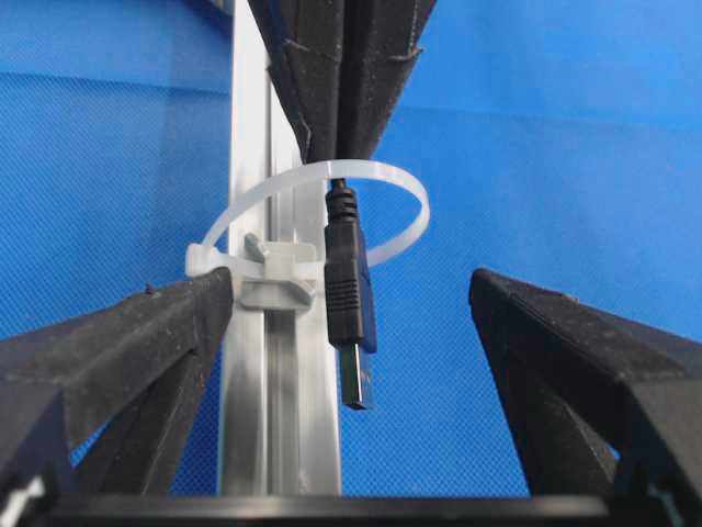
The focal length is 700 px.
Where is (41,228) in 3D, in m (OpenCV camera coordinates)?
(-0.092, -0.009, 0.215)

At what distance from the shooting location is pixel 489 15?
0.30 metres

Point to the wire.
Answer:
[348,289]

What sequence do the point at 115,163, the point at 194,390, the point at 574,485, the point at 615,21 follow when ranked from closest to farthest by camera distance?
the point at 574,485 → the point at 194,390 → the point at 115,163 → the point at 615,21

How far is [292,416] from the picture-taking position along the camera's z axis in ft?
0.59

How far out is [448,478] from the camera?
0.642 feet

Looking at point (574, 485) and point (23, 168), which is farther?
point (23, 168)

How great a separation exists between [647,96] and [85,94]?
221 mm

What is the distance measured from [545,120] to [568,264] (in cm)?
6.4

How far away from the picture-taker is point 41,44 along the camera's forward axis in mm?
251

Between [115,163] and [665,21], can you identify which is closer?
[115,163]

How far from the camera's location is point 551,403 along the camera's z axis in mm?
122

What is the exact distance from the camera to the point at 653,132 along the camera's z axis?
0.907ft

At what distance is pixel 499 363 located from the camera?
13.9cm

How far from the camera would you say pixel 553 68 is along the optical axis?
0.938 feet

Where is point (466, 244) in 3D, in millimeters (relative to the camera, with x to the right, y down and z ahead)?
(43, -5, 236)

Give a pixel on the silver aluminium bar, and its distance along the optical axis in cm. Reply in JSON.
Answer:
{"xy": [279, 374], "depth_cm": 18.5}

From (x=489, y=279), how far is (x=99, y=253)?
0.13 metres

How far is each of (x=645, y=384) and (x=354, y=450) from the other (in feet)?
0.41
